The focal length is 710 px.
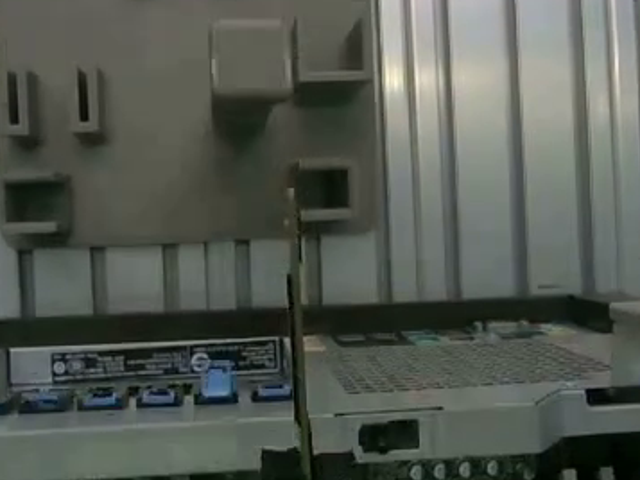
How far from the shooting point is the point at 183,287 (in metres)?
0.391

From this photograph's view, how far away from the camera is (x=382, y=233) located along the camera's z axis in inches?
15.97

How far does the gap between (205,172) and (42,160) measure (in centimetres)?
8.8

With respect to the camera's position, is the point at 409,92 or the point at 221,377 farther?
the point at 409,92

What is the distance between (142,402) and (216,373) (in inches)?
1.20

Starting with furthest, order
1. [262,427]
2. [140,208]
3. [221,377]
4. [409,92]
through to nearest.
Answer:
1. [409,92]
2. [140,208]
3. [221,377]
4. [262,427]

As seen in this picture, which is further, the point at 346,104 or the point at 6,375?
the point at 346,104

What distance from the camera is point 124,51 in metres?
0.376

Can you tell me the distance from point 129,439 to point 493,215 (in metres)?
0.260

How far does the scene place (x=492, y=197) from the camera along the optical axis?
41.3 cm

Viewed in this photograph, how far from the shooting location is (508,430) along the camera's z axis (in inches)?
9.41

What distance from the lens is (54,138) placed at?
0.372 metres

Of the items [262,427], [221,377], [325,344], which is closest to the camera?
[262,427]

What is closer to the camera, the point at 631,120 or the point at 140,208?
the point at 140,208

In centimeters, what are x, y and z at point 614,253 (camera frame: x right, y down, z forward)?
(16.9, 0.7, 42.4)

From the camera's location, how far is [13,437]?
218mm

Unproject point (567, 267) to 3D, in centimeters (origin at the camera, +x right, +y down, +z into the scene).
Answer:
(14.1, 1.6, 42.0)

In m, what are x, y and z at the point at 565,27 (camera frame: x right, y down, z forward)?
(0.141, -0.123, 0.417)

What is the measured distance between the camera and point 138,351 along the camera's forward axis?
1.222ft

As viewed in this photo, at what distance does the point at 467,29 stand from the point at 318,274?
164 millimetres

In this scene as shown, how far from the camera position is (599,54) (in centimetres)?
42.0

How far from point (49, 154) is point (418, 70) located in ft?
0.691

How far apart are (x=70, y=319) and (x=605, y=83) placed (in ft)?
1.082
